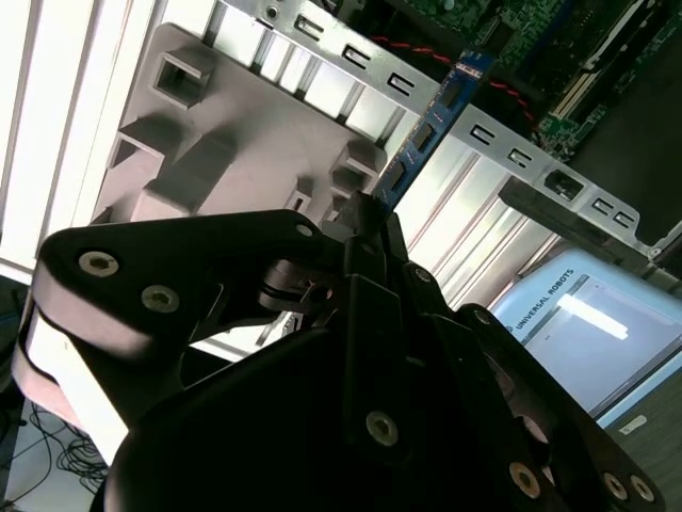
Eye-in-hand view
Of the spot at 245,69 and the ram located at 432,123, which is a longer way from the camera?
spot at 245,69
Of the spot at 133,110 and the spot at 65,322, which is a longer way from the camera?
spot at 133,110
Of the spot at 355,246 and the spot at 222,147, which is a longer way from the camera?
spot at 222,147
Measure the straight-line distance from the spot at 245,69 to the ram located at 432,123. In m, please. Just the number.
0.229
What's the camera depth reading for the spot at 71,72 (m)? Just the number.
0.329
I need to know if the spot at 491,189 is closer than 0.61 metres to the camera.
yes
